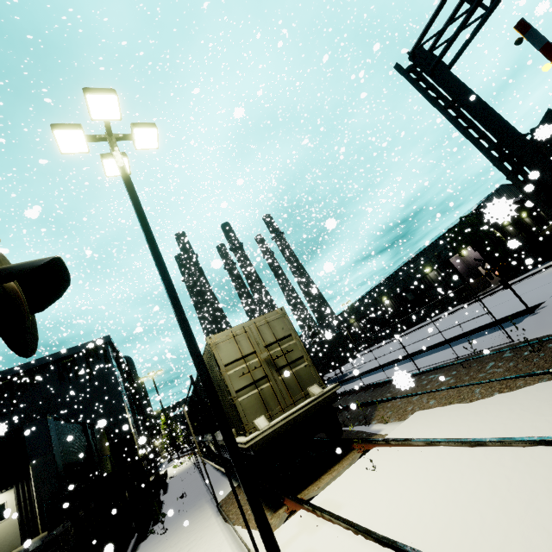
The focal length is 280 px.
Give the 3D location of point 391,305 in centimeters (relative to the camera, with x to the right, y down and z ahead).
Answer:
(1767, 457, 4234)

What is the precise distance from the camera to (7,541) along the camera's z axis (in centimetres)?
1241

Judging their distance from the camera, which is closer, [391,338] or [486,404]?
[486,404]

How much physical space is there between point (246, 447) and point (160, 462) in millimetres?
62922

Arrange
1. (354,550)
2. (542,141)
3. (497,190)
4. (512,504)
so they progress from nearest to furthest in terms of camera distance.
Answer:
(512,504) < (354,550) < (542,141) < (497,190)

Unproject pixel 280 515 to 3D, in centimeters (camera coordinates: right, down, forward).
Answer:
(10, 493, 568)

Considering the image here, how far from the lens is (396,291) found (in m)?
40.8

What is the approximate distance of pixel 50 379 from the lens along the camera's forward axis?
94.4ft

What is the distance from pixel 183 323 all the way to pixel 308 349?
22.8 meters

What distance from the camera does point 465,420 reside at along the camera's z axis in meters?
5.18

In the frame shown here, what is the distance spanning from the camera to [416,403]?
7.42 meters

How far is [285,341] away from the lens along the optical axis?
8188 mm

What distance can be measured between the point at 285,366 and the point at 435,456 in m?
4.06

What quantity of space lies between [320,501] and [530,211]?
4473 centimetres

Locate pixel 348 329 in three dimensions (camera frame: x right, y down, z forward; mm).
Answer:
(13740, 10284, 52656)

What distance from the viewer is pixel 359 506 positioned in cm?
432

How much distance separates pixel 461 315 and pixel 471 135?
72.6 ft

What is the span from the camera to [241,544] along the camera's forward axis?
217 inches

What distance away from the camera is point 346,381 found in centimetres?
2286

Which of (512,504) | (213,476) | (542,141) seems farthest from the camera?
(213,476)

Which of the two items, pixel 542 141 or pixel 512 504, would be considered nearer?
pixel 512 504

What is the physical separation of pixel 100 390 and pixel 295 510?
1249 inches

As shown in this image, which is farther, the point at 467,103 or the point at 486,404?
the point at 467,103
